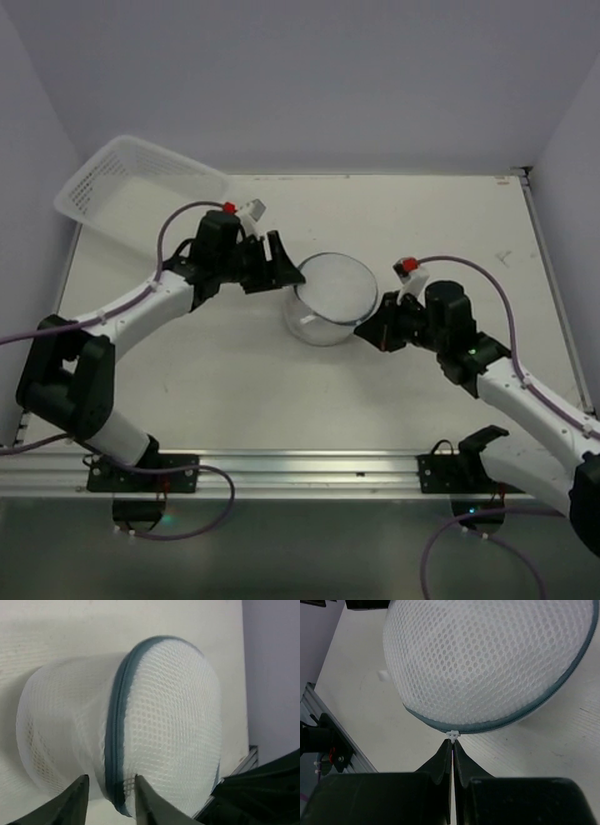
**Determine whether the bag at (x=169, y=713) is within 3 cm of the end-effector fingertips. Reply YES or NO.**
NO

